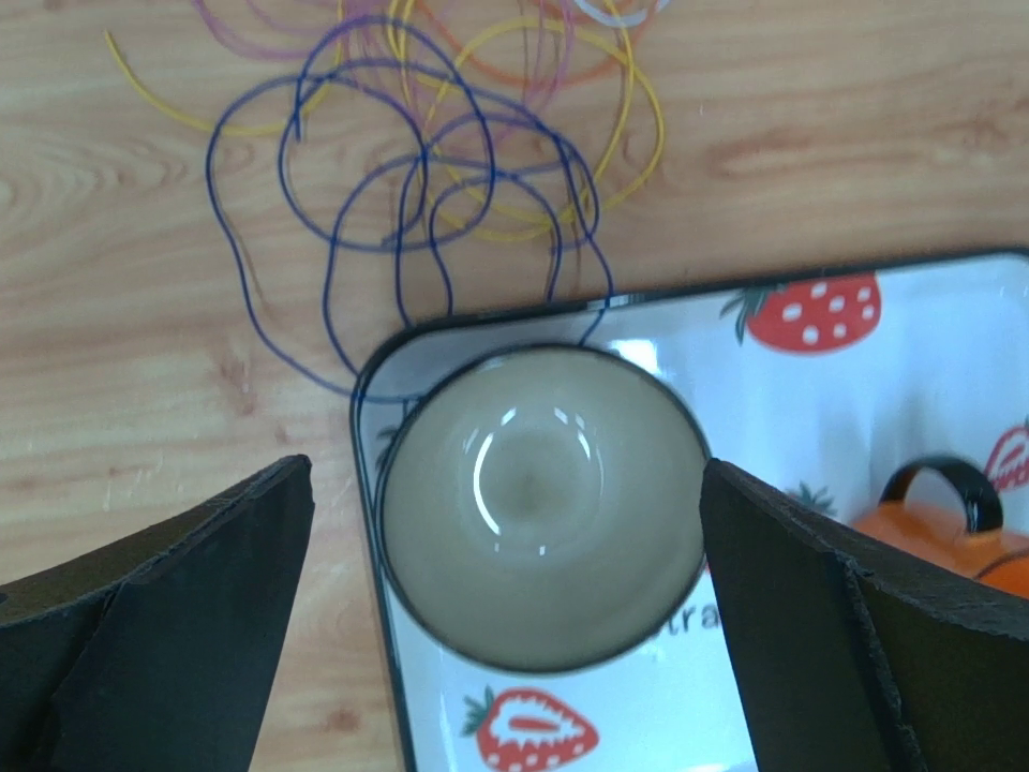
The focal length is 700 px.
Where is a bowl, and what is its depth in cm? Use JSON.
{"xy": [549, 454], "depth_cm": 31.5}
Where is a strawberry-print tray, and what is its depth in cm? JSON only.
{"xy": [854, 368], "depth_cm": 33.7}
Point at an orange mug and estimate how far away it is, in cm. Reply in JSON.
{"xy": [964, 543], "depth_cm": 27.3}
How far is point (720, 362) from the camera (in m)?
0.33
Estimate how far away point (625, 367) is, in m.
0.26
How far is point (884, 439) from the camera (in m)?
0.34
